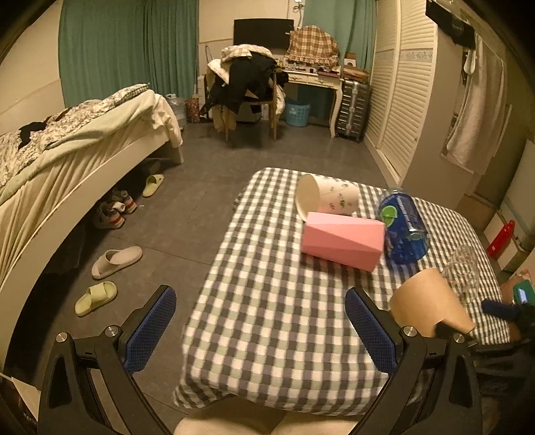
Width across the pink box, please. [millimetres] 55
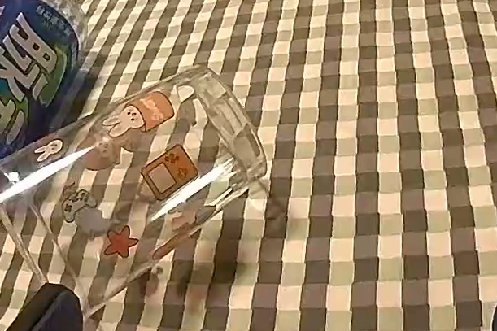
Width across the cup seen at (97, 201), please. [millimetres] 57
